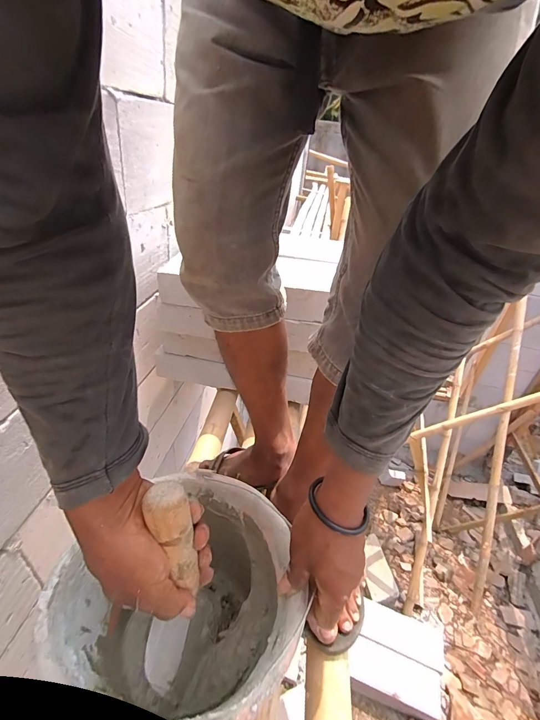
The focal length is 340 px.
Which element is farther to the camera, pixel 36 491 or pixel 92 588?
pixel 36 491

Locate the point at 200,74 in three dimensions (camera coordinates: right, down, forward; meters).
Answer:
(-0.071, -0.292, 0.347)

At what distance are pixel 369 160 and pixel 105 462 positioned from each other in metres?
0.361

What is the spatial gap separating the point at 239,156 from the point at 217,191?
0.044 m

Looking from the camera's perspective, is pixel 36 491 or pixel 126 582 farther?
pixel 36 491

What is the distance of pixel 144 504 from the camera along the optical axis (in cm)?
25.3

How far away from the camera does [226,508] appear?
44.5 cm

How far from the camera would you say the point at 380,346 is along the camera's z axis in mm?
268

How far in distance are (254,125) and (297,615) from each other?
0.490 meters

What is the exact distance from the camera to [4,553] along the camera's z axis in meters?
0.552

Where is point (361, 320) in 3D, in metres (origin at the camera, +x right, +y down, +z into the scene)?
(0.077, -0.033, 0.286)

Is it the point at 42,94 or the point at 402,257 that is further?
the point at 402,257

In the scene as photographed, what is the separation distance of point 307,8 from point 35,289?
0.820ft

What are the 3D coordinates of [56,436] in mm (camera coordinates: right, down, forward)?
(-139, 50, 221)

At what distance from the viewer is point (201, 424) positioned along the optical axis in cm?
154.6

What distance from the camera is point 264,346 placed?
51.1 centimetres

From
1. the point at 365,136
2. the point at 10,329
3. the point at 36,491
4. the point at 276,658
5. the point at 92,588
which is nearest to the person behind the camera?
the point at 10,329

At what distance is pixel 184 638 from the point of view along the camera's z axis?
350mm

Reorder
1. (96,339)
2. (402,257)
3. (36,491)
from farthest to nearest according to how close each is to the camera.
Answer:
(36,491)
(402,257)
(96,339)

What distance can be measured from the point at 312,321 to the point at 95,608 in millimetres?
577

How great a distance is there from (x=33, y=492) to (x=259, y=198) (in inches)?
23.76

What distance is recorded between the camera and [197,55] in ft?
1.131

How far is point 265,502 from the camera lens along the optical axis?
40.4cm
